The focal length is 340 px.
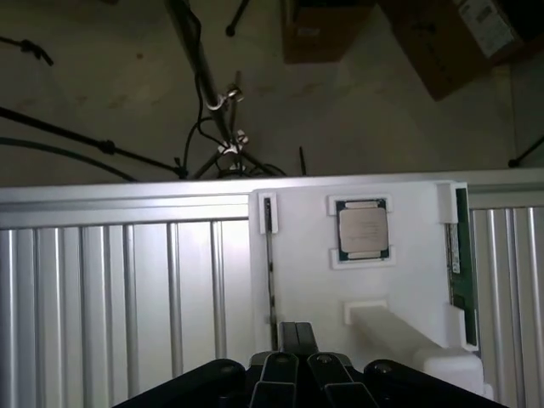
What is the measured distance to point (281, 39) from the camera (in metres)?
1.204

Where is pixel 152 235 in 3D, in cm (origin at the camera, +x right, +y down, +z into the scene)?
(-10.8, 2.6, 30.5)

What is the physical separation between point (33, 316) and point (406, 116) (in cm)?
122.2

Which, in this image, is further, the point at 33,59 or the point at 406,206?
the point at 33,59

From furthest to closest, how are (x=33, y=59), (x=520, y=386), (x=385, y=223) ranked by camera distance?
(x=33, y=59) > (x=520, y=386) > (x=385, y=223)

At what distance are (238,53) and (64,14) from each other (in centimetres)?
63.1

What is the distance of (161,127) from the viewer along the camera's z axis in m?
1.152

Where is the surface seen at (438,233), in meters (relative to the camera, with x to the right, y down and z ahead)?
(0.155, 0.024, 0.308)

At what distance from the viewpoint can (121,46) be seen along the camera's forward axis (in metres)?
1.173

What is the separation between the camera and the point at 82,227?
30.1 centimetres

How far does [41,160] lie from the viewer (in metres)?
1.124

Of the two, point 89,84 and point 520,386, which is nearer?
point 520,386

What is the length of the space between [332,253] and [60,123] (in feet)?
3.910

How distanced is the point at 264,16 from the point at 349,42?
34.8 cm

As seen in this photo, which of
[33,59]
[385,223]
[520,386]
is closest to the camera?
[385,223]

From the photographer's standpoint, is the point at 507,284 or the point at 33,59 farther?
the point at 33,59

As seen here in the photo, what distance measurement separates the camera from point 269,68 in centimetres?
119.3

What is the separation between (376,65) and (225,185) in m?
1.122

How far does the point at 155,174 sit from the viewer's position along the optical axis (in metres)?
1.135

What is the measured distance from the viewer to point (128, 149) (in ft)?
3.732

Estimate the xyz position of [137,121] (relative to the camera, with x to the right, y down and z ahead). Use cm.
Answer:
(-46.3, -29.7, 114.9)

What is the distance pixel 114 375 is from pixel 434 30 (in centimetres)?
122.7

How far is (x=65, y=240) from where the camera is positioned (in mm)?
300
